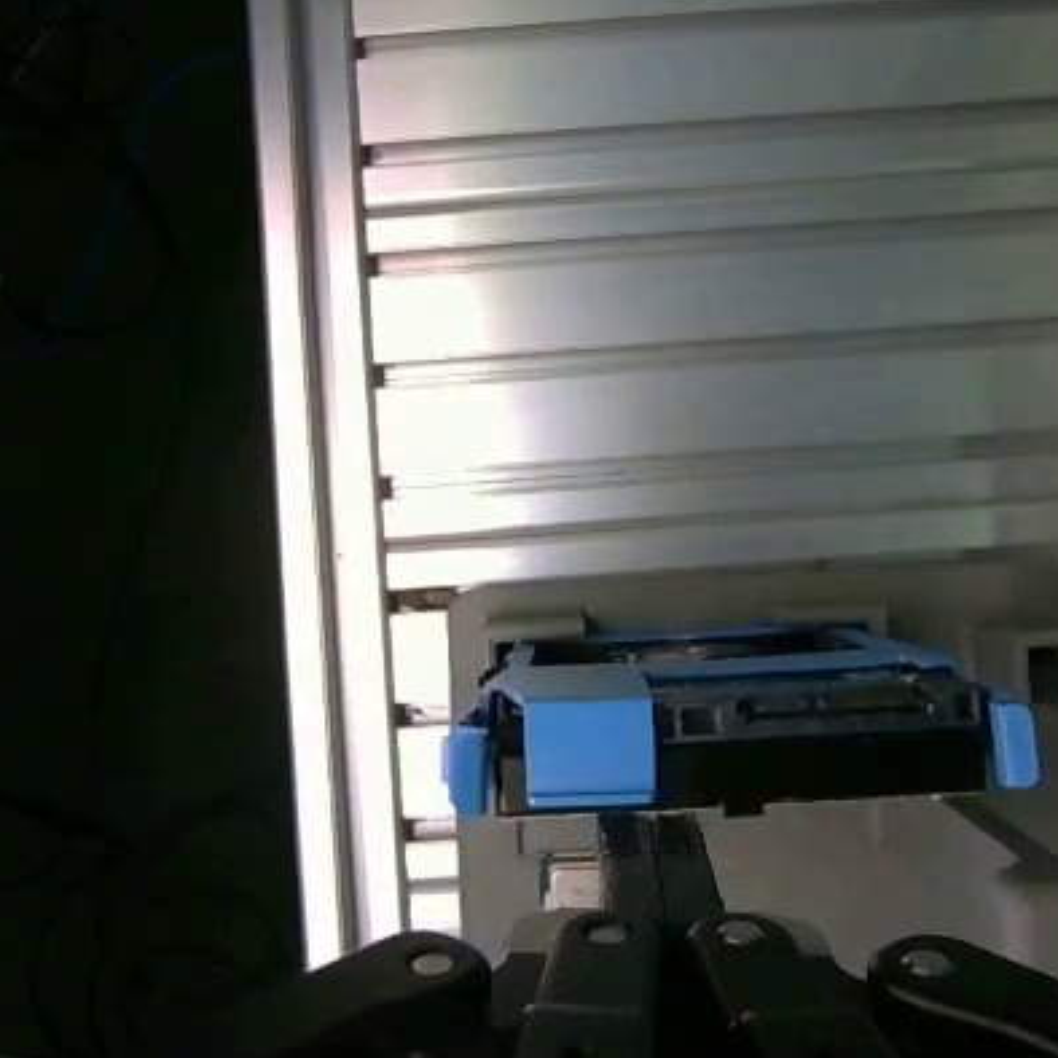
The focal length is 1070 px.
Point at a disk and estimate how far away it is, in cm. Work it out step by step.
Position in the image: (820, 747)
Edges: (450, 735), (1029, 706)
Size in the image = sqrt((1029 - 450)^2 + (735 - 706)^2) = 580 px
Physical size ≈ 11.3 cm
Depth = focal length * physical size / size in the image = 1070 * 11.3 / 580 = 20.8 cm
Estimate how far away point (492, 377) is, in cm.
37.7
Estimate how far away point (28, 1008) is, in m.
1.182
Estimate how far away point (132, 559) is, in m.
1.200
